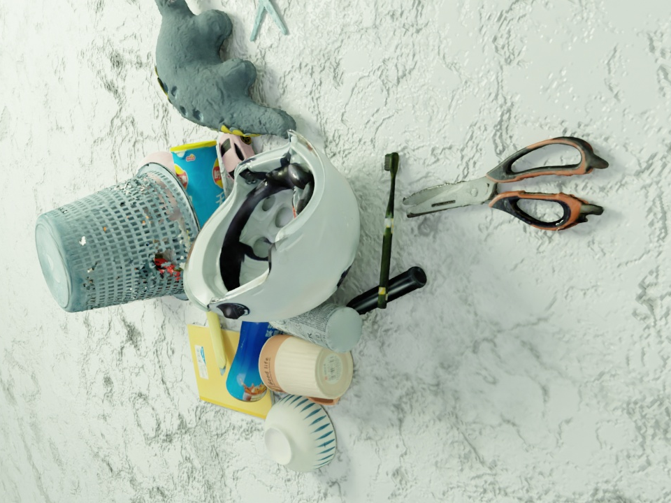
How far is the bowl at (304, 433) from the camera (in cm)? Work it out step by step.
Opposite edges: (300, 396), (300, 472)
Real size across the line of sight ≈ 11.2 cm
Size in pixels = 472 - 396 = 76 px
Focal length ≈ 640 px
Distance from the camera = focal length * real size / size in pixels = 640 * 11.2 / 76 = 94.3 cm
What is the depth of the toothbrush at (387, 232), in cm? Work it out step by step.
Opposite edges: (392, 152), (379, 308)
Real size across the line of sight ≈ 18.6 cm
Size in pixels = sqrt((392 - 379)^2 + (308 - 152)^2) = 157 px
Distance from the camera = focal length * real size / size in pixels = 640 * 18.6 / 157 = 75.8 cm
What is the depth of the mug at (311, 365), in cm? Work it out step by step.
Opposite edges: (259, 356), (351, 383)
Real size across the line of sight ≈ 13.3 cm
Size in pixels = sqrt((351 - 259)^2 + (383 - 356)^2) = 96 px
Distance from the camera = focal length * real size / size in pixels = 640 * 13.3 / 96 = 88.7 cm
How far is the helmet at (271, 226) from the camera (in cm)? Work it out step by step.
Opposite edges: (302, 136), (207, 310)
Real size across the line of sight ≈ 24.9 cm
Size in pixels = sqrt((302 - 207)^2 + (310 - 136)^2) = 198 px
Distance from the camera = focal length * real size / size in pixels = 640 * 24.9 / 198 = 80.5 cm
